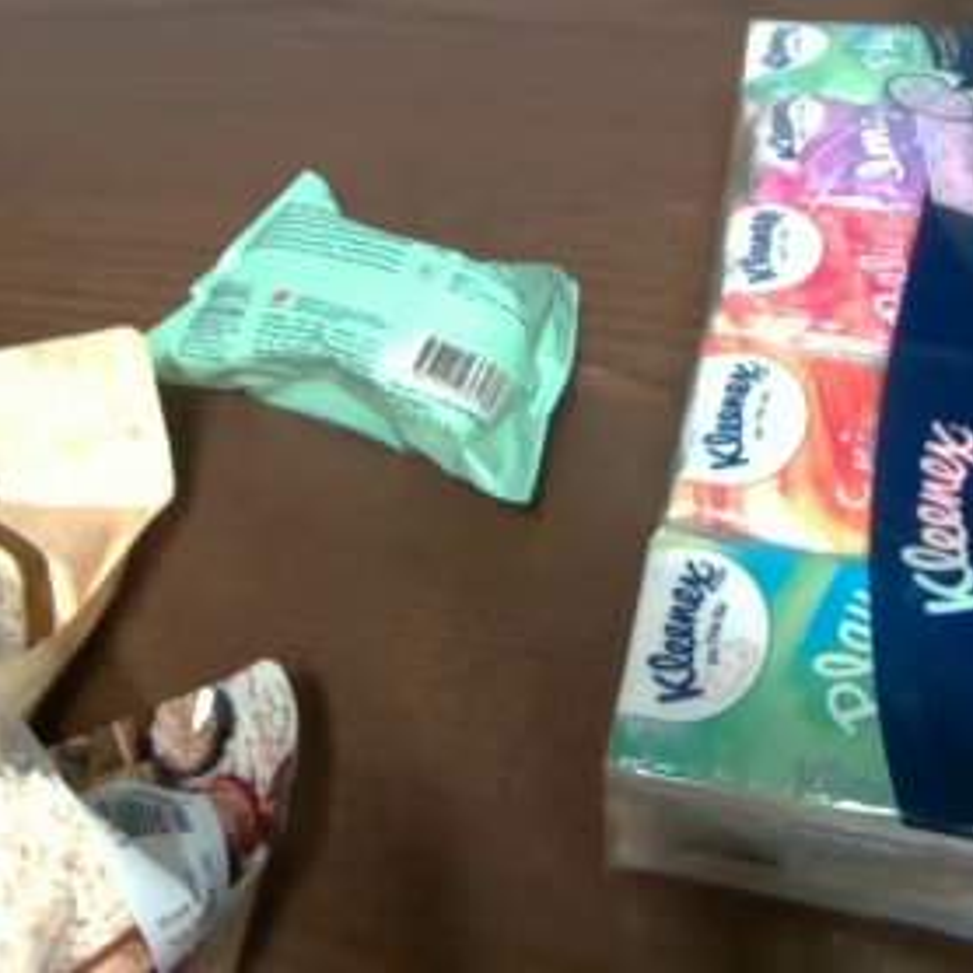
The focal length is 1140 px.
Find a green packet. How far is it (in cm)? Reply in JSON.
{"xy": [369, 334], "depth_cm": 29.6}
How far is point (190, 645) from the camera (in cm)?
27.4
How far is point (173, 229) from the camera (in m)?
0.409
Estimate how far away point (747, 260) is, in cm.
27.0
